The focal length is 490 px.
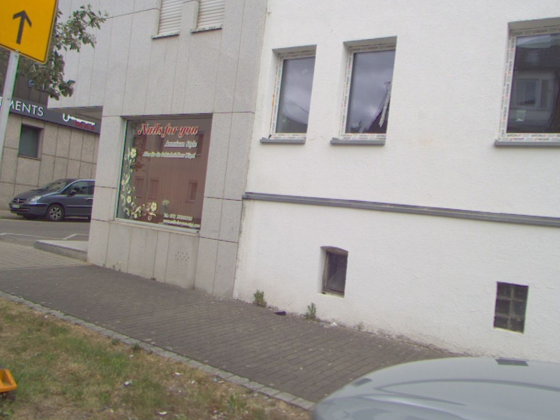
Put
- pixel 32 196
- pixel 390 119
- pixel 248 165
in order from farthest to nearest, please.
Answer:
pixel 32 196 → pixel 248 165 → pixel 390 119

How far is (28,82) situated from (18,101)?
17792 mm

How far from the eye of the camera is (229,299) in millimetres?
7525

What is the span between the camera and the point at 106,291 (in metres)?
7.49

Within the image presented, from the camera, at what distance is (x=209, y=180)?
313 inches

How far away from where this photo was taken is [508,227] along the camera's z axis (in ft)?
17.5

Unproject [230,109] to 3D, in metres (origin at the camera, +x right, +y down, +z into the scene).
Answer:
(-0.76, -1.52, 7.80)

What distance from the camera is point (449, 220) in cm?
573

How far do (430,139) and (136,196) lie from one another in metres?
5.89

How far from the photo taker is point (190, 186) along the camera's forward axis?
886 cm

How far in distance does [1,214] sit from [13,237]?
8.54 metres

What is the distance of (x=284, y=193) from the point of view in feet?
23.6

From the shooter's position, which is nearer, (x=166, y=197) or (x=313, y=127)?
(x=313, y=127)

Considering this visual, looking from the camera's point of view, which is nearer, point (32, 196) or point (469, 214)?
point (469, 214)

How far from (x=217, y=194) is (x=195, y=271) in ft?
4.14

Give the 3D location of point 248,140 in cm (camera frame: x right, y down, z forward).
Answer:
(-47, -102, 755)

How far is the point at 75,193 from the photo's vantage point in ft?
64.6

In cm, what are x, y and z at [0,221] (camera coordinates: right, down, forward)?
(-1022, 41, 1867)

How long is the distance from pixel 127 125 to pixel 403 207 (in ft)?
19.2

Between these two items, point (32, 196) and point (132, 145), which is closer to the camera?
point (132, 145)

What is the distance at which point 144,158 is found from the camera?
9301 mm

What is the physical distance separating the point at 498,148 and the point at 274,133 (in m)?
3.41

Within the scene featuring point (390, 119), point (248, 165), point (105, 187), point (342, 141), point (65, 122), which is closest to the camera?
point (390, 119)
